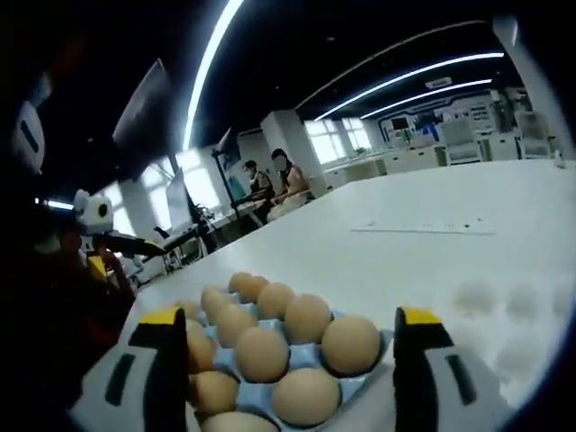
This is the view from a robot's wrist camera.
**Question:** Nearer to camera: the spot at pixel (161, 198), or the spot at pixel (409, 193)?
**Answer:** The spot at pixel (409, 193)

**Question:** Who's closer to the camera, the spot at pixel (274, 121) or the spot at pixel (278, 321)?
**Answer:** The spot at pixel (278, 321)

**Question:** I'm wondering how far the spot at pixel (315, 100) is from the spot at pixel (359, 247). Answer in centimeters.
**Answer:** 499.4cm

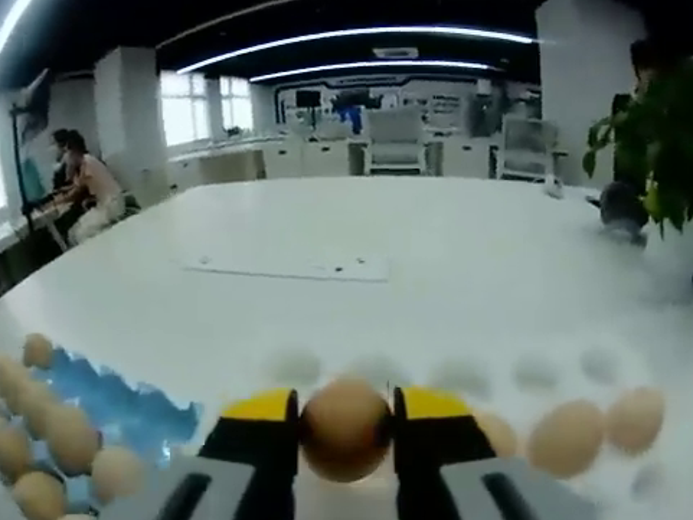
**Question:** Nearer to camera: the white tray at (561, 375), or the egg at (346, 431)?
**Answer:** The egg

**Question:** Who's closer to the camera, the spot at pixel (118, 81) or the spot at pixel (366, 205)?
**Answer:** The spot at pixel (366, 205)

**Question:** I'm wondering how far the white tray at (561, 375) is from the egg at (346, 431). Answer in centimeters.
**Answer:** 18.7cm

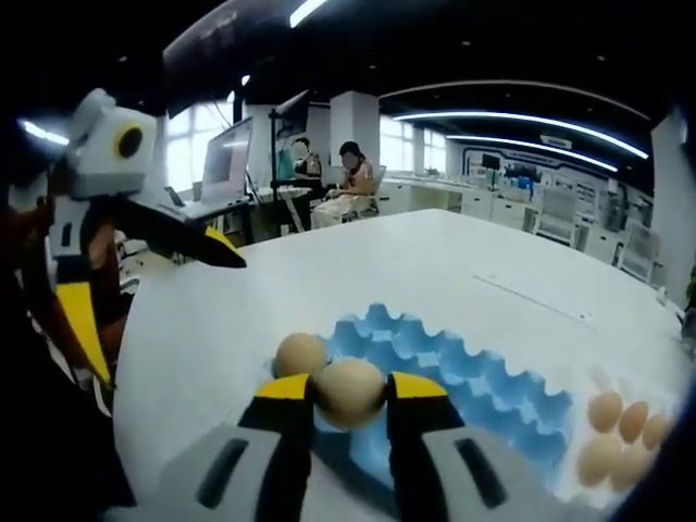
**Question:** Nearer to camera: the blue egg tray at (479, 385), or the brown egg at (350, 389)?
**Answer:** The brown egg

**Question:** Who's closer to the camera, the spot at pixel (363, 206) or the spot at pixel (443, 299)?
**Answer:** The spot at pixel (443, 299)

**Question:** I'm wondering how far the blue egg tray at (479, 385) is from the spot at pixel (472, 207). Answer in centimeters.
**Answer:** 259.8cm

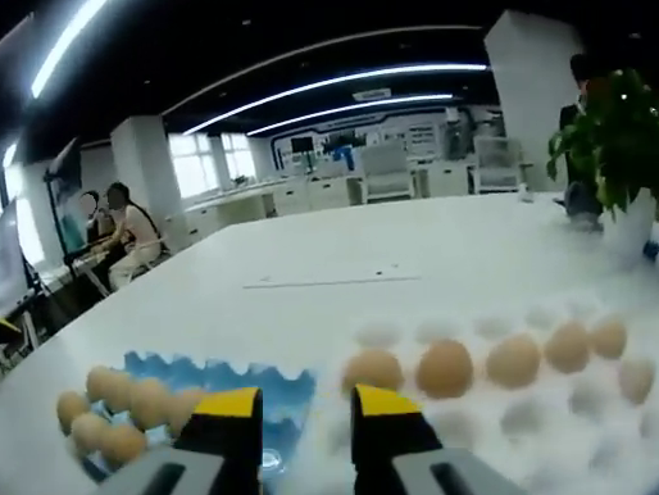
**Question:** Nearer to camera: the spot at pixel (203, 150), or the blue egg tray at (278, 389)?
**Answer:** The blue egg tray at (278, 389)

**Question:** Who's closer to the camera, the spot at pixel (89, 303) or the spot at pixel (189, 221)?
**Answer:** The spot at pixel (89, 303)

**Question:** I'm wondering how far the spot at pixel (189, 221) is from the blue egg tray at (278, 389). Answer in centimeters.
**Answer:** 344.5cm

